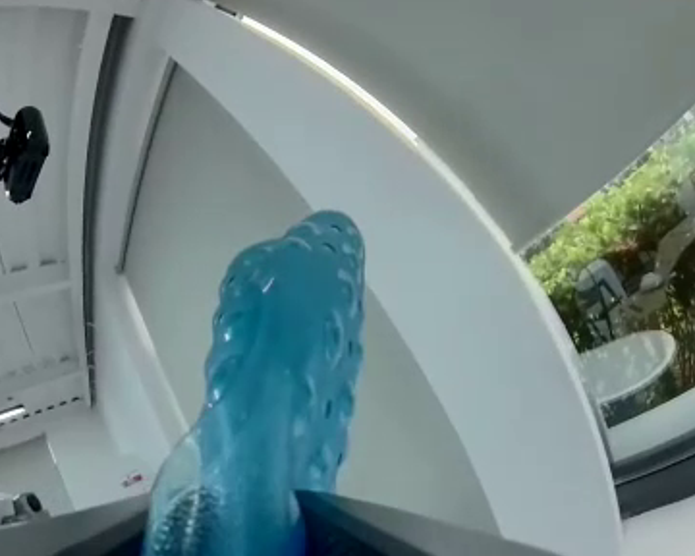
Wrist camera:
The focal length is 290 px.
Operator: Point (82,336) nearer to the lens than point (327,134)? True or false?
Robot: False
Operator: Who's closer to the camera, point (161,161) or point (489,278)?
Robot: point (489,278)
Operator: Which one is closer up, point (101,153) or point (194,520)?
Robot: point (194,520)
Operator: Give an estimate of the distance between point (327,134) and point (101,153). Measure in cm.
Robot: 143.3
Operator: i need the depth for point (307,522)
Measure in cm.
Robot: 7.2
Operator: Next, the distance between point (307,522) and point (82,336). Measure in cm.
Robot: 303.3
